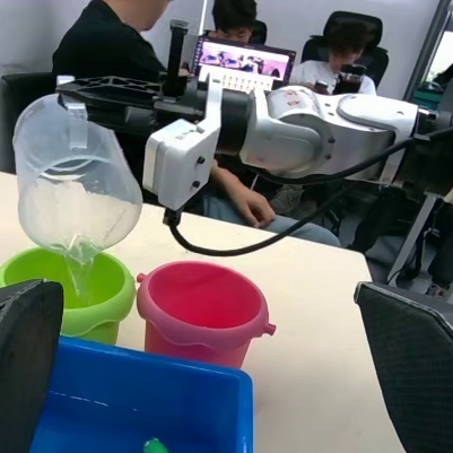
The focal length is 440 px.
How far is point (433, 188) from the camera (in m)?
0.320
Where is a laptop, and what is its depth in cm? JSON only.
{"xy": [250, 67], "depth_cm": 127.2}
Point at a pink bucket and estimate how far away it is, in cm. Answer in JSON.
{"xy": [202, 310], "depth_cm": 41.3}
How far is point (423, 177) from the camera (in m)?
0.316
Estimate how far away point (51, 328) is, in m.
0.094
